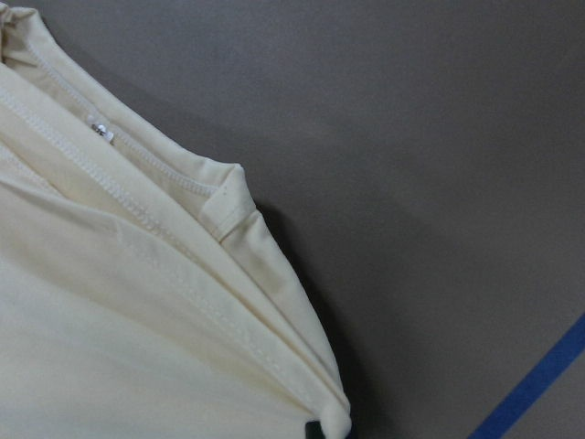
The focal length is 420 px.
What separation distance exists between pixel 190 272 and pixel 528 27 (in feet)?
0.61

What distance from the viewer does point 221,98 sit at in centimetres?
21.4

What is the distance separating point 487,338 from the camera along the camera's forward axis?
193 millimetres

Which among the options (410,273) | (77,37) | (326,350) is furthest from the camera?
(77,37)

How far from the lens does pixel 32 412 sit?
0.684ft

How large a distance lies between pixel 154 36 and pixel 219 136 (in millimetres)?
64

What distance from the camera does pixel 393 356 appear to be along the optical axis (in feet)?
0.66

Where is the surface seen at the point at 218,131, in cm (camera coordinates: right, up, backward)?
(-3.8, 4.4, -21.4)

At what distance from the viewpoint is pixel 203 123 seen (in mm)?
216

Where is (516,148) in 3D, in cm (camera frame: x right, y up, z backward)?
(10.0, 3.1, -19.0)

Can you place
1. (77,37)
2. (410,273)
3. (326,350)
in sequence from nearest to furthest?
(326,350), (410,273), (77,37)

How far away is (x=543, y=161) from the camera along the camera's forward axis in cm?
18.8

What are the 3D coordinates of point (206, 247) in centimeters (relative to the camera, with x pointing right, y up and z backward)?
(-4.0, -1.3, -19.1)

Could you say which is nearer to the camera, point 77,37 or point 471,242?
point 471,242

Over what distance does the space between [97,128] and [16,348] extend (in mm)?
118

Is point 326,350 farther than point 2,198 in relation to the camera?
No

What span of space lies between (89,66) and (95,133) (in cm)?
4.0

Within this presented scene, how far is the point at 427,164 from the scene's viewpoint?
0.645 ft

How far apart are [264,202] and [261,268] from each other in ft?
0.12

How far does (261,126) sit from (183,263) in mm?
77

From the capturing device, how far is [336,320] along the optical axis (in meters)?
0.20

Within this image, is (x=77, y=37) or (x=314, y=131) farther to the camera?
(x=77, y=37)

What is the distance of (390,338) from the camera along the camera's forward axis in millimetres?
201
